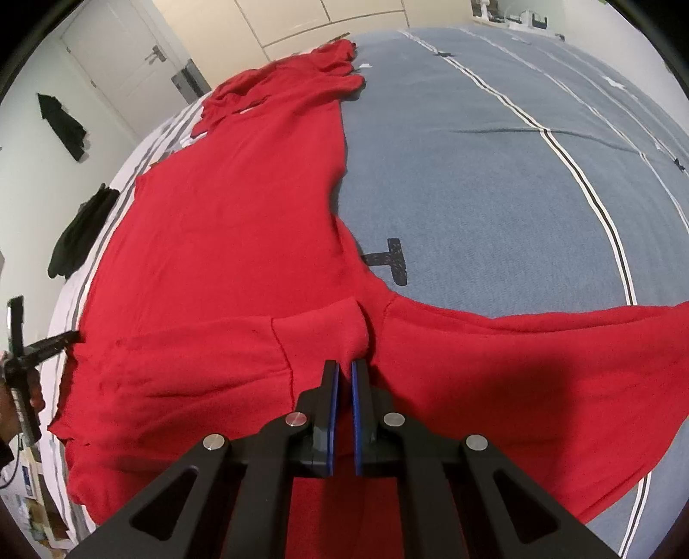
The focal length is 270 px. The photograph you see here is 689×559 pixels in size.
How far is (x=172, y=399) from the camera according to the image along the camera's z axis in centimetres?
15.7

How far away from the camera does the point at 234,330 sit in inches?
6.39

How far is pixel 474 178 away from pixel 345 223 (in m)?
0.109

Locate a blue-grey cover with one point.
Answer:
(474,172)

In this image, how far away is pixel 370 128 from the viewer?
23.6 cm

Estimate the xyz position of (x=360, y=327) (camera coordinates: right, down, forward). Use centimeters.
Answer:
(0.8, 1.4, 13.4)

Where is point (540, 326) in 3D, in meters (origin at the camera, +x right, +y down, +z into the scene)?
(0.105, 0.014, 0.114)

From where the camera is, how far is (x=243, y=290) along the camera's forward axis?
0.178 metres

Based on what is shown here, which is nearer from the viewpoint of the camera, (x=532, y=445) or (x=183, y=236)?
(x=532, y=445)

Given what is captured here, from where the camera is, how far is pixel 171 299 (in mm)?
205

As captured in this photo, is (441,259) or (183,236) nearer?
(441,259)

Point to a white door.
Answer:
(125, 65)

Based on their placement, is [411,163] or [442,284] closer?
[442,284]

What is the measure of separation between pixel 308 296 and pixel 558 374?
0.488ft

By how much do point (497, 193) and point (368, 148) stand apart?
0.409 feet

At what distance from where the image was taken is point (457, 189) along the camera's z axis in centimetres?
17.2

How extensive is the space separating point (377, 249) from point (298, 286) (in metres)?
0.056

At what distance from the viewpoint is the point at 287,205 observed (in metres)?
0.204

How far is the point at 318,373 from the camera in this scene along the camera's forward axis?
0.136 m

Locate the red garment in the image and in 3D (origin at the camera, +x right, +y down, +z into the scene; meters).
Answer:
[224,237], at (-0.108, -0.056, 0.215)
